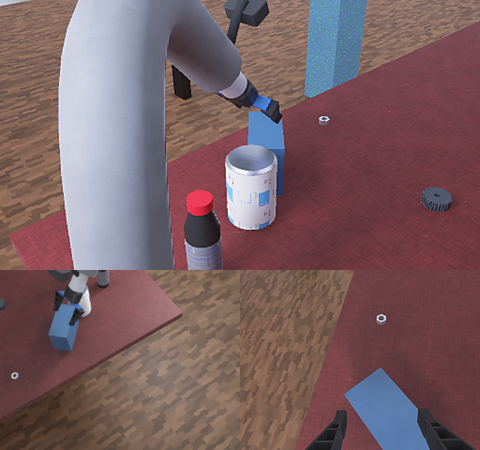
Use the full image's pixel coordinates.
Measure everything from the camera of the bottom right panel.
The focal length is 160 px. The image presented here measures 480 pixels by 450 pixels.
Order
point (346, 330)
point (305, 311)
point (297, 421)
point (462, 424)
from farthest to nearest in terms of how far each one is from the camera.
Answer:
point (305, 311) > point (297, 421) > point (346, 330) > point (462, 424)

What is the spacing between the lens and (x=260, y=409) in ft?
3.434

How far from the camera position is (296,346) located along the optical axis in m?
1.237

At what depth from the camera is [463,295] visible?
363 mm

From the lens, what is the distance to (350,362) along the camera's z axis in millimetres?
318

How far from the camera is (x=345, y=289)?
1461 millimetres

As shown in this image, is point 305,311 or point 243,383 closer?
point 243,383

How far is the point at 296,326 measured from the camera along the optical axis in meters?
1.327

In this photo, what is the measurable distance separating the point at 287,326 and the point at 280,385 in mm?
497

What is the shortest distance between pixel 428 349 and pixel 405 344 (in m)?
0.045

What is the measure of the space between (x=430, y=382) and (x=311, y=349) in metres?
1.052

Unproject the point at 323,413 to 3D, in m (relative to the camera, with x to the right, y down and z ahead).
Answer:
(-0.061, 0.092, 0.279)

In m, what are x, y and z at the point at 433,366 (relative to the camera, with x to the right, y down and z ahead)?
(0.137, 0.012, 0.295)

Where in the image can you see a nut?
[381,317]

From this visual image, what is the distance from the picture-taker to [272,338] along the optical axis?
1297mm

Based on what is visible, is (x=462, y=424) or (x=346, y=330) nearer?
(x=462, y=424)

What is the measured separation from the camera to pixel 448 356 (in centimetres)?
30.0

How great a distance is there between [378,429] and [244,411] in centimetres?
117.7

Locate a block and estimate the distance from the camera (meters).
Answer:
(390, 418), 0.178 meters
